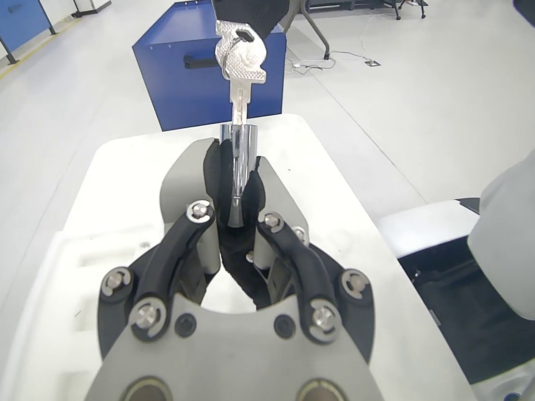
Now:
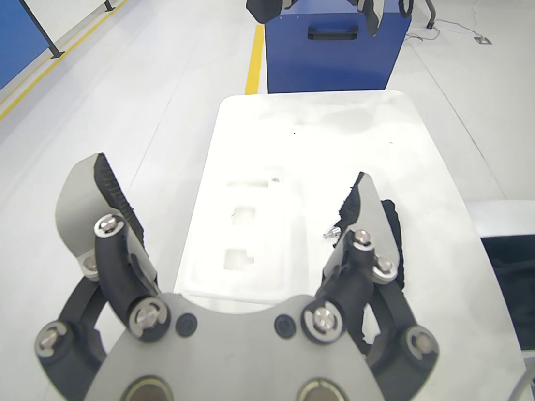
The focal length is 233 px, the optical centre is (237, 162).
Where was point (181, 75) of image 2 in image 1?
[89, 123]
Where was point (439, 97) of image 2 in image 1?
[345, 117]
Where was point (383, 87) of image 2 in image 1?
[279, 111]
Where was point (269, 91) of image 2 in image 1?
[163, 129]
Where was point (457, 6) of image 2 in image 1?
[347, 39]
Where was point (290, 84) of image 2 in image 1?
[183, 119]
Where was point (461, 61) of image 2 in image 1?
[358, 83]
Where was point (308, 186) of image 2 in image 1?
hidden
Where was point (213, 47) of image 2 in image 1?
[126, 92]
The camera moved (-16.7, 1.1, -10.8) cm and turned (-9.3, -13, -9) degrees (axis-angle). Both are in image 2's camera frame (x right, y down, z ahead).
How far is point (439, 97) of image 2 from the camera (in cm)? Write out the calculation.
In image 1: (345, 117)
Lens distortion: too large to triangulate
Depth: about 151.4 cm
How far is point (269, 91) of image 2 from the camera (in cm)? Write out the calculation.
In image 1: (163, 129)
Lens distortion: small
Without the rotation = (163, 129) rotated by (9.3, 13, 9) degrees = (225, 84)
Parallax in x = 225 - 269 = -44 px
Pixels from centre = 225 - 237 = -12 px
Depth = (focal length * move right - pixels from centre * move ahead) / parallax = (233 * (-16.7) - (-12) * (-10.8)) / (-44) = (-3891.1 - 129.6) / (-44) = -4020.7 / (-44) = 91.4 cm
